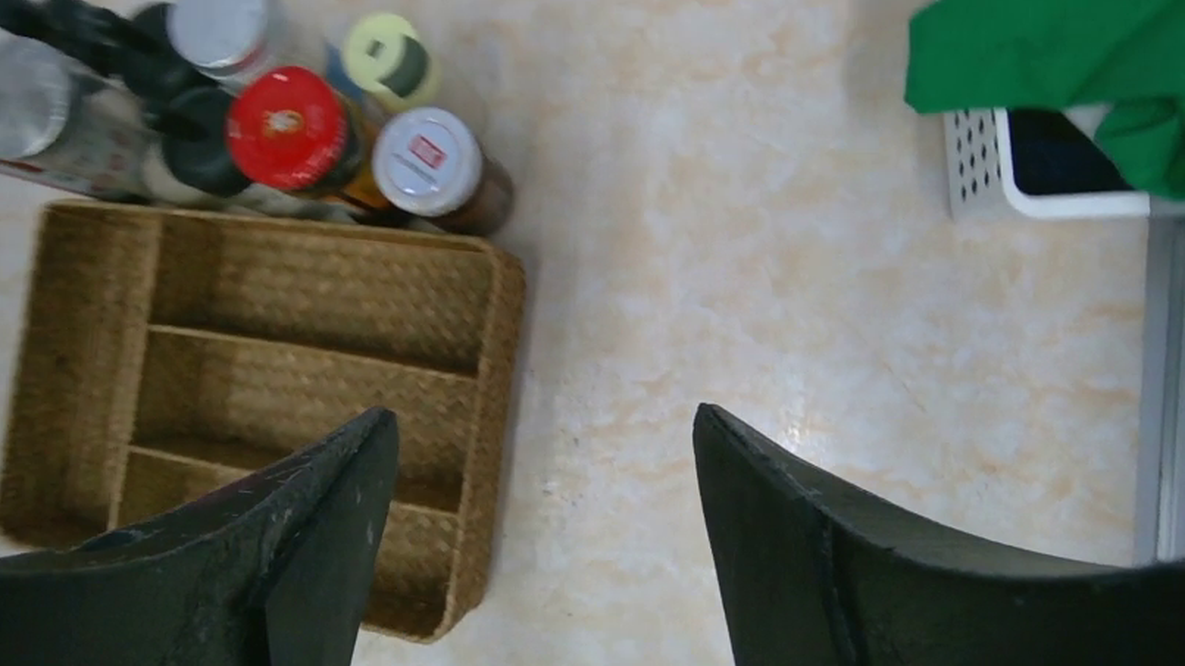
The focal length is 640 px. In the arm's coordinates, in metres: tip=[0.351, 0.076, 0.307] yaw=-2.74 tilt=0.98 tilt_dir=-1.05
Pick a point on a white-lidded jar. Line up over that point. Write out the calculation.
White-lidded jar: at (443, 181)
Where the gripper would land: (631, 403)
Gap right in the image ≈ -0.097 m
Gap up in the image ≈ 0.126 m
Image right, in the arm's axes = (cos(yaw), sin(yaw)) = (cos(-2.74), sin(-2.74)) = (-0.920, -0.391)
Image up, in the arm's axes = (-sin(yaw), cos(yaw)) = (0.391, -0.920)
Move = gap right × image right + gap up × image up = -0.097 × (-0.920, -0.391) + 0.126 × (0.391, -0.920) = (0.139, -0.078) m
Target = tip + move = (0.351, 0.076) + (0.139, -0.078) = (0.490, -0.002) m
Length of the move = √(0.139² + (-0.078)²) = 0.159 m
Lined up before the move (within 0.02 m)? 0.159 ≥ 0.02, so no
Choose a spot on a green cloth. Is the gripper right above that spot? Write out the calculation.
Green cloth: at (1035, 38)
Where the gripper would land: (631, 403)
Gap right in the image ≈ 0.205 m
Gap up in the image ≈ 0.176 m
Image right, in the arm's axes = (cos(yaw), sin(yaw)) = (cos(-2.74), sin(-2.74)) = (-0.920, -0.391)
Image up, in the arm's axes = (-sin(yaw), cos(yaw)) = (0.391, -0.920)
Move = gap right × image right + gap up × image up = 0.205 × (-0.920, -0.391) + 0.176 × (0.391, -0.920) = (-0.120, -0.242) m
Target = tip + move = (0.351, 0.076) + (-0.120, -0.242) = (0.231, -0.166) m
Length of the move = √((-0.120)² + (-0.242)²) = 0.270 m
Lined up (within 0.02 m)? 0.270 ≥ 0.02, so no
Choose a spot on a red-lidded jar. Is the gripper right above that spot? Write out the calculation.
Red-lidded jar: at (299, 133)
Where the gripper would land: (631, 403)
Gap right in the image ≈ -0.163 m
Gap up in the image ≈ 0.143 m
Image right, in the arm's axes = (cos(yaw), sin(yaw)) = (cos(-2.74), sin(-2.74)) = (-0.920, -0.391)
Image up, in the arm's axes = (-sin(yaw), cos(yaw)) = (0.391, -0.920)
Move = gap right × image right + gap up × image up = -0.163 × (-0.920, -0.391) + 0.143 × (0.391, -0.920) = (0.206, -0.068) m
Target = tip + move = (0.351, 0.076) + (0.206, -0.068) = (0.557, 0.008) m
Length of the move = √(0.206² + (-0.068)²) = 0.217 m
Lined up (within 0.02 m)? 0.217 ≥ 0.02, so no
